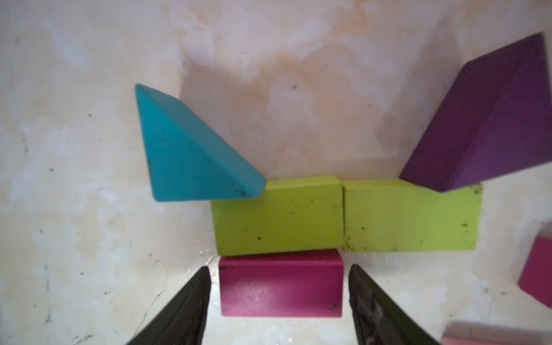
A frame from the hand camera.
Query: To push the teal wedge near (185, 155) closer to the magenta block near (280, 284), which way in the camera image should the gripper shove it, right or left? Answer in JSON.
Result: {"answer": "right"}
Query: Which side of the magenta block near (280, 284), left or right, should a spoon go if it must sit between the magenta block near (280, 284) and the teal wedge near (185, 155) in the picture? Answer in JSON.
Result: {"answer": "left"}
